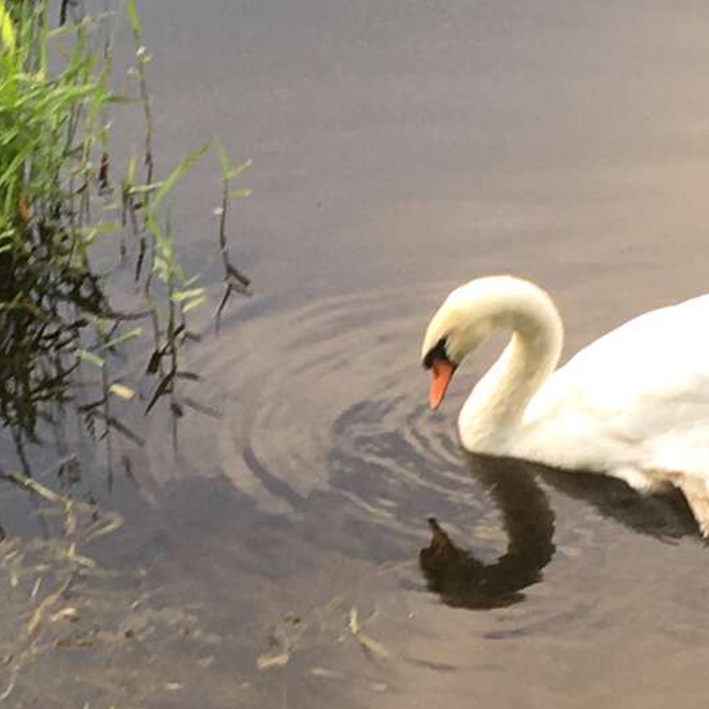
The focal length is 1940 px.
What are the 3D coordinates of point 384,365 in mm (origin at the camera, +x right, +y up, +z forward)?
(92, -35, 6098)

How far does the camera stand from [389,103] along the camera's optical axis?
744cm

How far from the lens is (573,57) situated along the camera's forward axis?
773cm

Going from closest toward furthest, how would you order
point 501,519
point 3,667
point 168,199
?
point 3,667 → point 501,519 → point 168,199

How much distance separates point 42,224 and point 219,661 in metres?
1.98

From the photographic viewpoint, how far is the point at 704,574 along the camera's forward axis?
523 centimetres

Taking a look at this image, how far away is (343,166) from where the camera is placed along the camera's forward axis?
23.1 ft

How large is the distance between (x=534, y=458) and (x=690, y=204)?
1.46 metres

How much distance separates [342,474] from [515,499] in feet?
1.67

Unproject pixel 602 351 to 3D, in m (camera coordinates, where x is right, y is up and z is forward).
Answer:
(0.75, 0.01, 5.90)

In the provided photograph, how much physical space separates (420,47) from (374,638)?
349 centimetres

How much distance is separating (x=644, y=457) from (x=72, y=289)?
74.5 inches

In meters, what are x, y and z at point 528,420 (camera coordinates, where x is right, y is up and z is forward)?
(0.52, -0.20, 5.82)

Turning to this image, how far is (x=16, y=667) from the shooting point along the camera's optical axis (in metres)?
4.67

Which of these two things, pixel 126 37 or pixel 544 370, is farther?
pixel 126 37

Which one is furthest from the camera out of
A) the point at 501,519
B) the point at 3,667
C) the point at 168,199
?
the point at 168,199

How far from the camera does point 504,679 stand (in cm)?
479

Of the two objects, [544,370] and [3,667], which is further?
[544,370]

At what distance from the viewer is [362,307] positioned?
633 centimetres

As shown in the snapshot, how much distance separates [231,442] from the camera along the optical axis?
568 centimetres

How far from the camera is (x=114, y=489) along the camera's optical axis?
5.44 m

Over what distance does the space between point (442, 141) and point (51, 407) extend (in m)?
2.11
